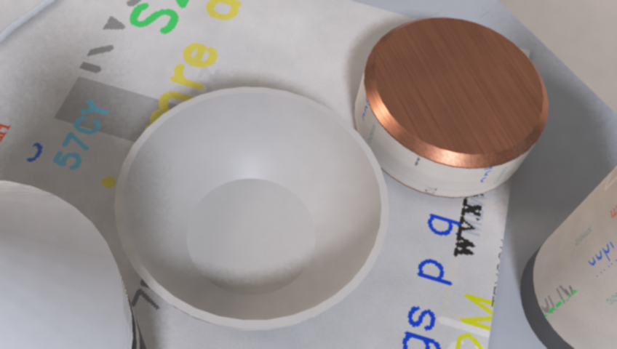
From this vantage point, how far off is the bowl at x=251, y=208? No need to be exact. 30 cm.
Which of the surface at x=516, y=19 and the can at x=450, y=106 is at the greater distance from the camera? The surface at x=516, y=19.
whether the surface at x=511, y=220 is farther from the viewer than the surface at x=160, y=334 Yes.
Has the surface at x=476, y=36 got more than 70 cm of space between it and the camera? No.
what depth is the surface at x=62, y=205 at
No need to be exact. 15 cm.
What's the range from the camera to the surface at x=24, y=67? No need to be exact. 33 cm.
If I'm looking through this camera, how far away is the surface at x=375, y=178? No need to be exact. 27 cm.
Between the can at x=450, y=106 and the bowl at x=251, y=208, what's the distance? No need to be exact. 10 cm.
